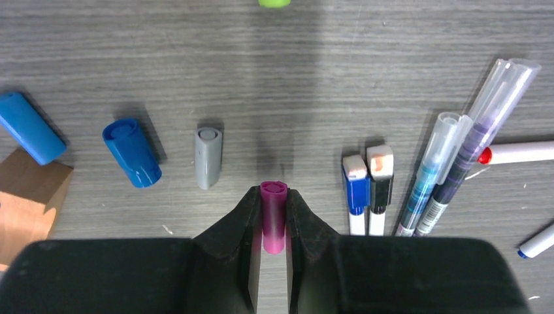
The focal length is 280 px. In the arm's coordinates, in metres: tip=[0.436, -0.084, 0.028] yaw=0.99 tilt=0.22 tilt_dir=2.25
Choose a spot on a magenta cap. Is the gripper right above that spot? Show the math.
Magenta cap: pixel (272, 188)
Where the gripper would land: (272, 192)
Gap right in the image ≈ -0.001 m
Gap up in the image ≈ 0.015 m
Image right, in the arm's axes = (cos(yaw), sin(yaw)) = (cos(0.99), sin(0.99)) = (0.549, 0.836)
Image up, in the arm's axes = (-sin(yaw), cos(yaw)) = (-0.836, 0.549)
Move = gap right · image right + gap up · image up = -0.001 · (0.549, 0.836) + 0.015 · (-0.836, 0.549) = (-0.013, 0.007) m
New position = tip + move = (0.436, -0.084) + (-0.013, 0.007) = (0.423, -0.077) m
Distance to move = √((-0.013)² + 0.007²) = 0.015 m
Lined up (within 0.02 m)? 0.015 < 0.02, so yes
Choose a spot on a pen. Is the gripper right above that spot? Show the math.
Pen: pixel (453, 125)
Where the gripper would land: (272, 192)
Gap right in the image ≈ 0.083 m
Gap up in the image ≈ 0.039 m
Image right, in the arm's axes = (cos(yaw), sin(yaw)) = (cos(0.99), sin(0.99)) = (0.549, 0.836)
Image up, in the arm's axes = (-sin(yaw), cos(yaw)) = (-0.836, 0.549)
Move = gap right · image right + gap up · image up = 0.083 · (0.549, 0.836) + 0.039 · (-0.836, 0.549) = (0.013, 0.091) m
New position = tip + move = (0.436, -0.084) + (0.013, 0.091) = (0.449, 0.007) m
Distance to move = √(0.013² + 0.091²) = 0.092 m
Lined up (within 0.02 m)? 0.092 ≥ 0.02, so no
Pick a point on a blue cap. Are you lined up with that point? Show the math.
Blue cap: pixel (125, 142)
Where the gripper would land: (272, 192)
Gap right in the image ≈ -0.062 m
Gap up in the image ≈ 0.038 m
Image right, in the arm's axes = (cos(yaw), sin(yaw)) = (cos(0.99), sin(0.99)) = (0.549, 0.836)
Image up, in the arm's axes = (-sin(yaw), cos(yaw)) = (-0.836, 0.549)
Move = gap right · image right + gap up · image up = -0.062 · (0.549, 0.836) + 0.038 · (-0.836, 0.549) = (-0.066, -0.031) m
New position = tip + move = (0.436, -0.084) + (-0.066, -0.031) = (0.370, -0.115) m
Distance to move = √((-0.066)² + (-0.031)²) = 0.073 m
Lined up (within 0.02 m)? 0.073 ≥ 0.02, so no
